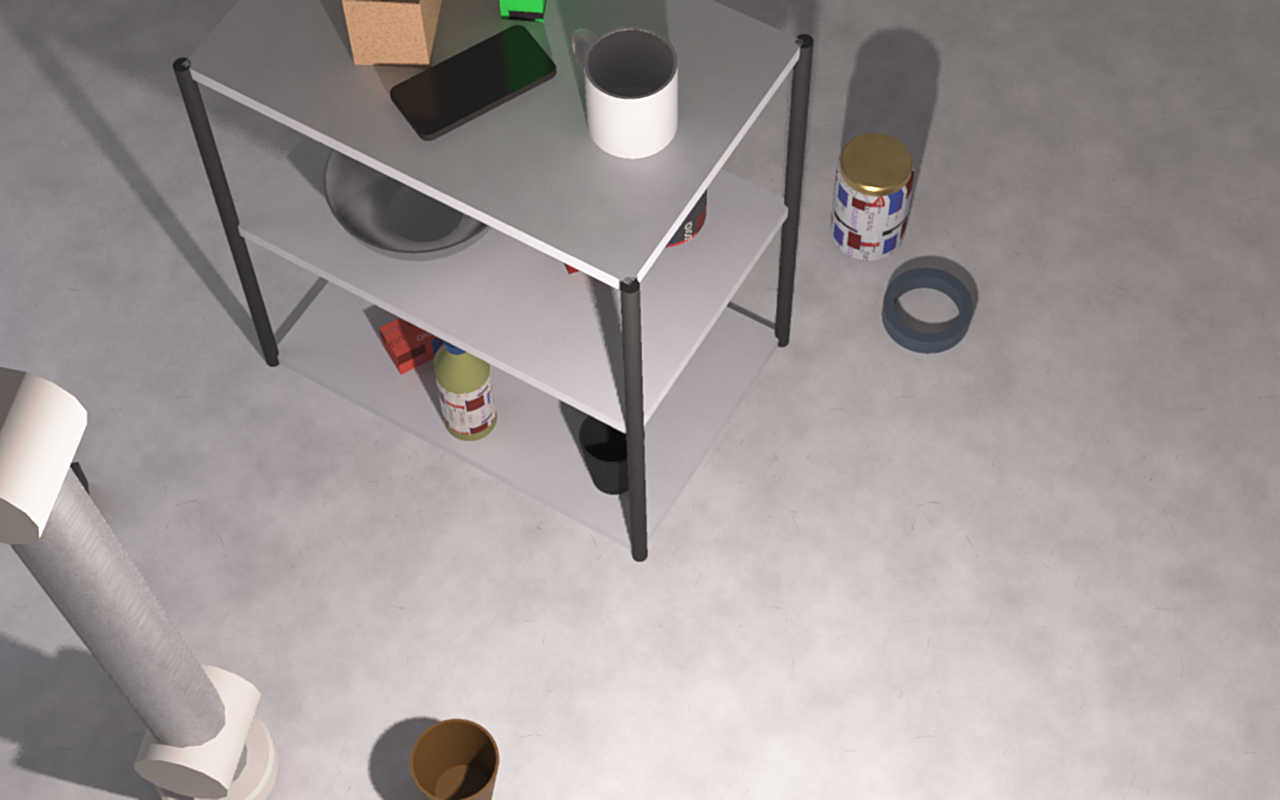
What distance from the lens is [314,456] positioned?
93.14 inches

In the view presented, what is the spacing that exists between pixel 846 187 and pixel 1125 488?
17.52 inches

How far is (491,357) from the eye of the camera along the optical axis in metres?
2.115

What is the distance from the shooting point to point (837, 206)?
2.431 metres

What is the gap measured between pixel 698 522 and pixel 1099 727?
1.529ft

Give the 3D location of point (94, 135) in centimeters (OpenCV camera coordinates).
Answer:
(-65.2, -31.6, 259.3)

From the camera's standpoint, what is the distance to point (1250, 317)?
7.996 ft

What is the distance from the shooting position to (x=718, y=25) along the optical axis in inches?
78.58

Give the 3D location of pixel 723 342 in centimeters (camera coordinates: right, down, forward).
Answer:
(9.3, -6.4, 241.4)

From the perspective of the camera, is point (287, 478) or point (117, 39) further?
point (117, 39)

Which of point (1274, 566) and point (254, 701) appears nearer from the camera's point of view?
point (254, 701)

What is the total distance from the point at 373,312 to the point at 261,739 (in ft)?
1.718

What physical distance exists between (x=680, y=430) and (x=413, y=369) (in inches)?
12.03

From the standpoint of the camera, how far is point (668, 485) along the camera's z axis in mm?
2323

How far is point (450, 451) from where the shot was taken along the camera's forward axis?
7.735ft

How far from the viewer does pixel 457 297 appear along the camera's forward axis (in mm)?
2149
